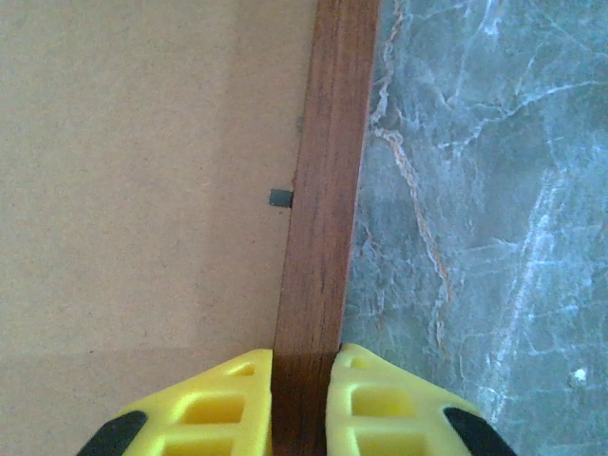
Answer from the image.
Measure how far the spot at (514, 250) and the reddish-brown moulding at (328, 171) are from each other. Give it in cm.
approx. 5.2 cm

What's the z-distance of the reddish-brown moulding at (328, 171) from the camera (cm)?
approx. 8.9 cm

does the camera sit more than 4.6 cm from the spot at (316, 237)
yes

Depth to the spot at (514, 250), please. Give it in cm.
approx. 9.4 cm

Tell me the distance between the camera and the spot at (415, 52). Give it in cm.
approx. 9.9 cm

Now find how far the spot at (102, 408) is from the spot at (189, 199). Give it in cm.
approx. 6.6 cm

Please determine how far apart the spot at (503, 205) and the spot at (316, 237) are. Give it in cm.
approx. 4.9 cm

What is the depth value of the spot at (102, 408) (cm)?
approx. 10.8 cm

